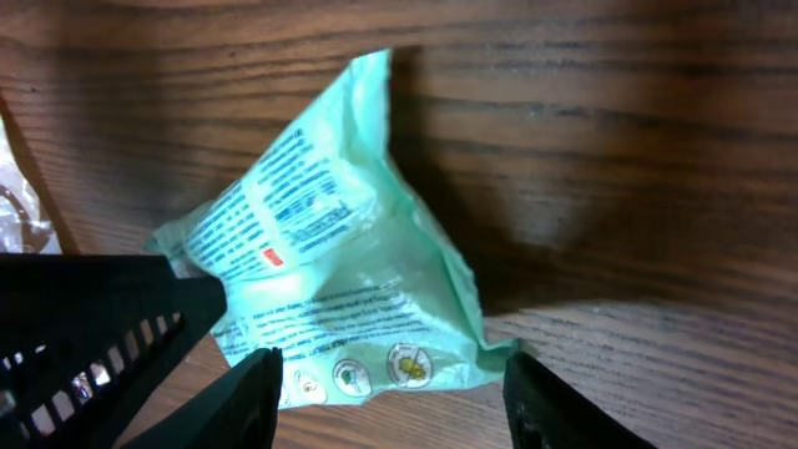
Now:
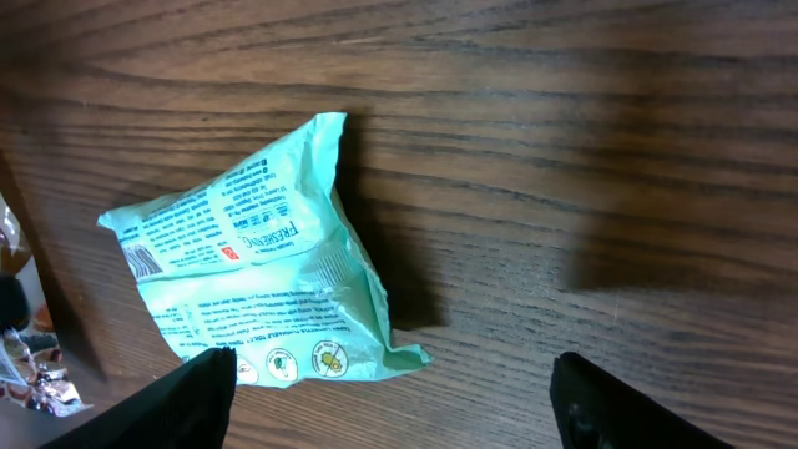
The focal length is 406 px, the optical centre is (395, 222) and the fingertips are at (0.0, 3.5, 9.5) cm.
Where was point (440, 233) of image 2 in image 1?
[535, 181]
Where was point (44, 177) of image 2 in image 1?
[59, 143]
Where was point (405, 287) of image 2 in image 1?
[488, 251]
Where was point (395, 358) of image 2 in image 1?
[492, 356]
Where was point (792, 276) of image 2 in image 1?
out of view
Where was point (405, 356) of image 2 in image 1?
[505, 353]
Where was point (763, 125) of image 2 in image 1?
out of view
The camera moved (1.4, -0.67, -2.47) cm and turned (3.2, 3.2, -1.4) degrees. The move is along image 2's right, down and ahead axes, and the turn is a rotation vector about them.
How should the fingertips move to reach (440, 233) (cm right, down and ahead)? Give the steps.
Match in image 1: (535, 181)
Lens distortion: small
With the camera's turn undone = (535, 181) rotated by (-3.2, -3.2, 1.4) degrees = (510, 207)
Disparity in x = 510 - 440 = 70 px
Pixels from centre = 510 - 395 = 115 px
Depth = (focal length · move right - pixels from centre · move ahead) / disparity = (406 · 1.4 - 115 · (-2.47)) / 70 = (568.4 - (-284.05)) / 70 = 852.45 / 70 = 12.2 cm
Right of the camera = (x - centre x) · depth / focal length = (440 - 395) · 12.2 / 406 = 1.4 cm
Down from the camera = (y - centre y) · depth / focal length = (233 - 222) · 12.2 / 406 = 0.3 cm
From the fingertips = (right, down, depth) - fingertips = (1.4, 0.3, 12.2) - (0.0, 3.5, 9.5) = (1.4, -3.2, 2.7) cm
Is that point where the fingertips would close? no
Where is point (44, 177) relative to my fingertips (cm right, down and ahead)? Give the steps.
Match in image 1: (59, 143)
Lens distortion: small
With the camera's turn undone = (59, 143) rotated by (-3.2, -3.2, 1.4) degrees = (25, 154)
Disparity in y = 154 - 177 = -23 px
Pixels from centre = 154 - 222 = -68 px
Depth = (focal length · move down - pixels from centre · move ahead) / disparity = (406 · (-0.67) - (-68) · (-2.47)) / (-23) = (-272.02 - 167.96) / (-23) = -439.98 / (-23) = 19.1 cm
Right of the camera ≈ -16.8 cm
Down from the camera ≈ -2.1 cm
From the fingertips = (right, down, depth) - fingertips = (-16.8, -2.1, 19.1) - (0.0, 3.5, 9.5) = (-16.8, -5.6, 9.6) cm
Is that point where the fingertips would close? no
